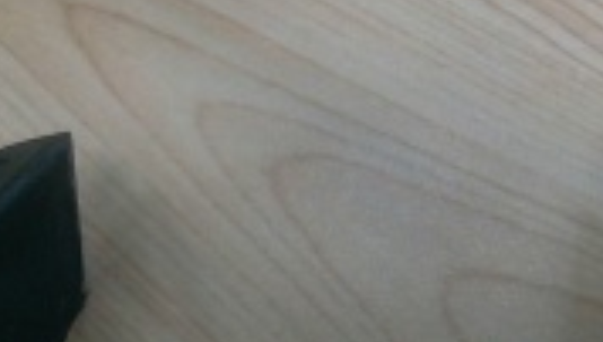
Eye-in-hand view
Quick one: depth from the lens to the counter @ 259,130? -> about 11.3 centimeters
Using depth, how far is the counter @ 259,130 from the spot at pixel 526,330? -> about 4.8 centimeters
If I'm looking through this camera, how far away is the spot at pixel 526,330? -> about 9.9 centimeters
